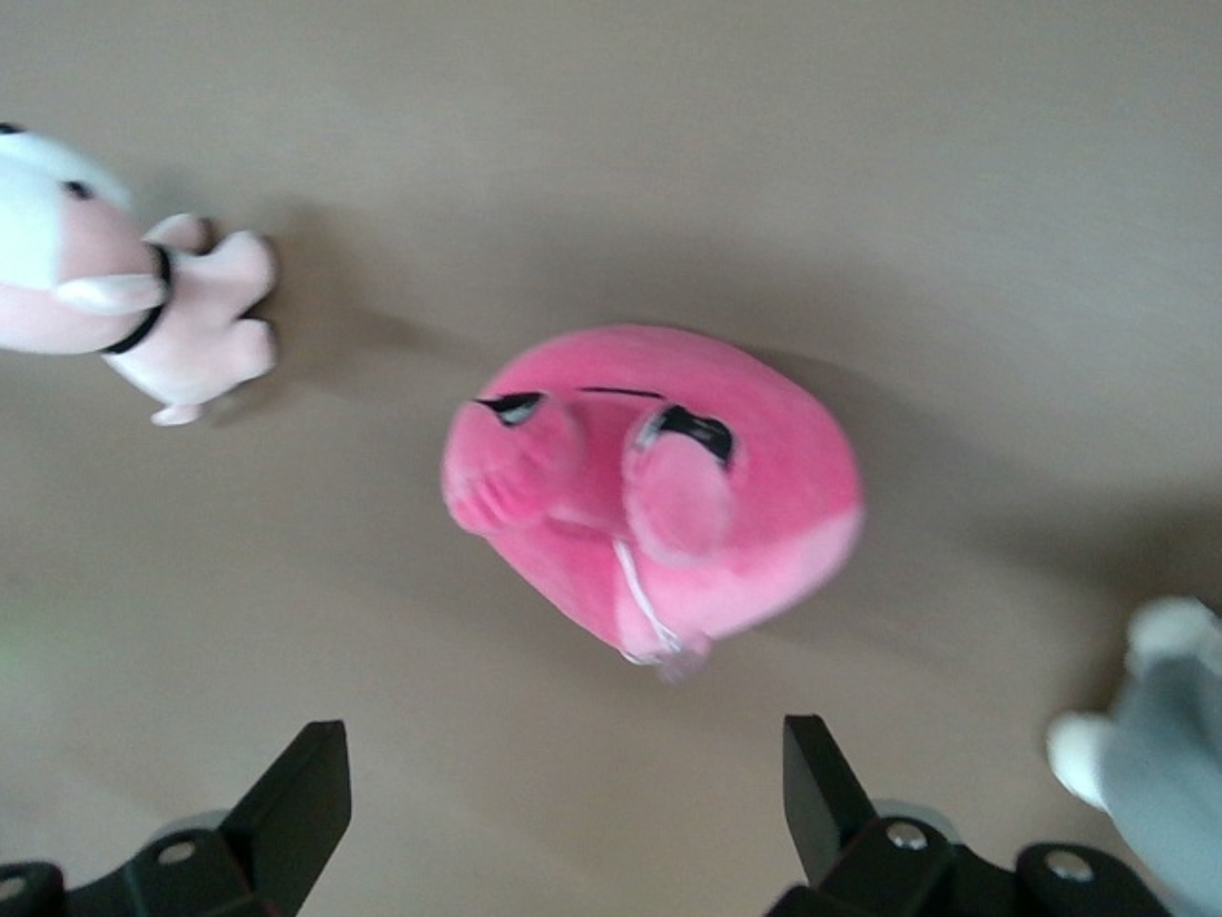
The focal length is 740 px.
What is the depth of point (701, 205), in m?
0.381
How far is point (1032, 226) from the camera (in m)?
0.330
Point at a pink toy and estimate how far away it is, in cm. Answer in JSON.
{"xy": [663, 486], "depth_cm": 22.5}
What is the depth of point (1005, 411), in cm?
35.1
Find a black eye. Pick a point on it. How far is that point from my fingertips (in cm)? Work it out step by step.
Where the fingertips would meet: pixel (567, 730), depth ≈ 16.4 cm
Black eye: pixel (676, 419), depth ≈ 23.5 cm
Ahead = object depth − fingertip depth = 23.5 − 16.4 = 7.1 cm
Right of the fingertips ≈ 3.0 cm
Down from the fingertips ≈ -7.3 cm
Straight-line distance = √(ahead² + right² + down²) = √(7.1² + 3.0² + (-7.3)²) = 10.6 cm
